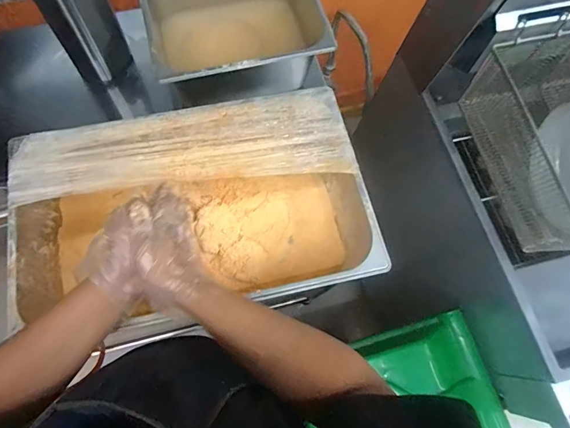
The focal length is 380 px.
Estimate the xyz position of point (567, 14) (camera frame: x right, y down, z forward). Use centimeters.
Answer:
(43.8, -31.0, 61.2)

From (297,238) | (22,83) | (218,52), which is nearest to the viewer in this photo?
(297,238)

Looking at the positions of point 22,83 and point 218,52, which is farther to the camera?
point 22,83

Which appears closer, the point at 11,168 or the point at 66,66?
the point at 11,168

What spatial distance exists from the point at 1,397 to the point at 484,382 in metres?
0.795

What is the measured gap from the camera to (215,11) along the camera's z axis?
29.34 inches

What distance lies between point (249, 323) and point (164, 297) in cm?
10.0

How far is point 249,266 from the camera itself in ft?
2.095

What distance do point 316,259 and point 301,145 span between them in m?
0.206

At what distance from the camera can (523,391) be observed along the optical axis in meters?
0.679

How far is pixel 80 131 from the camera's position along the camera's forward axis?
560 mm

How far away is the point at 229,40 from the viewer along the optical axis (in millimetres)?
763

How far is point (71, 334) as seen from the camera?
0.405 metres

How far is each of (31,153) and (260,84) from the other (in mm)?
438

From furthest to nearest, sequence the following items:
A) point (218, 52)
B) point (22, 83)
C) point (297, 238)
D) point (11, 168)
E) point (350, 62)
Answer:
point (350, 62), point (22, 83), point (218, 52), point (297, 238), point (11, 168)

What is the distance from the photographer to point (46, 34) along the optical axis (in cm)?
92.4

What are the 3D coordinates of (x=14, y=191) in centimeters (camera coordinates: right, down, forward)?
(-39.3, -3.3, 52.3)

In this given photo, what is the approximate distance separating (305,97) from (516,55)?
35.6 cm

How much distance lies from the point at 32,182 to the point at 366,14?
0.931 meters

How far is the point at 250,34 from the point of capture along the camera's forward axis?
0.767 m

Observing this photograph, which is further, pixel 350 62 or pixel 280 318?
pixel 350 62

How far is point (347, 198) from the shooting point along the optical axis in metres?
0.635

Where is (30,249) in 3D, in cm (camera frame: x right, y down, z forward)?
(-37.6, 5.3, 53.6)
